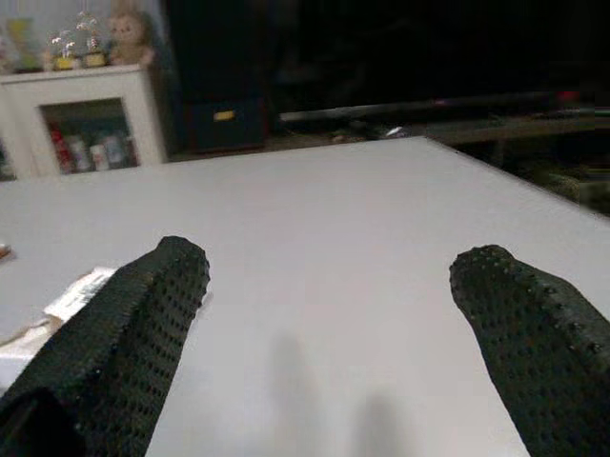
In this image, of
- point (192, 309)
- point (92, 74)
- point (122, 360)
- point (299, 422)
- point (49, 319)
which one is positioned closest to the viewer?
point (122, 360)

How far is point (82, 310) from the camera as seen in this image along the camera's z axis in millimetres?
67

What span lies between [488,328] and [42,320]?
30.8 centimetres

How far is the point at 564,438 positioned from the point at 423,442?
133 millimetres

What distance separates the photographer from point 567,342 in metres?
0.064

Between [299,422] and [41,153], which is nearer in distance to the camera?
[299,422]

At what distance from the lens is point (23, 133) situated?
1.088m

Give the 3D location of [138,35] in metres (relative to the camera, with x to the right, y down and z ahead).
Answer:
(-0.554, -0.629, 1.273)

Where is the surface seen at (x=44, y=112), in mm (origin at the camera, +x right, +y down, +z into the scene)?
(-740, -320, 1089)

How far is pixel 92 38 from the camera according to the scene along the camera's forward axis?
1.277 m

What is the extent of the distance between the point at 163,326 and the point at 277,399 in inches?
6.06

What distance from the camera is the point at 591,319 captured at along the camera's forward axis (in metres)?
0.065

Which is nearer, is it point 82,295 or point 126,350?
point 126,350

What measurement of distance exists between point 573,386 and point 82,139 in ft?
4.573

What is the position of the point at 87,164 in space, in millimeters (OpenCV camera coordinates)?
(-695, -196, 1224)

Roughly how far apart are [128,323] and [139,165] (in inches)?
49.50

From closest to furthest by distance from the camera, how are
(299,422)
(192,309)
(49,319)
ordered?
(192,309) < (299,422) < (49,319)

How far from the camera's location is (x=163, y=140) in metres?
1.207

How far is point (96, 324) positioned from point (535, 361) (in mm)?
78

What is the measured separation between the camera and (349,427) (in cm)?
19.1

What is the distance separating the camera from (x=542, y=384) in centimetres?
7.0

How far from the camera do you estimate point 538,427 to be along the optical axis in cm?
7.1

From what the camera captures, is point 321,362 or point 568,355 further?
point 321,362
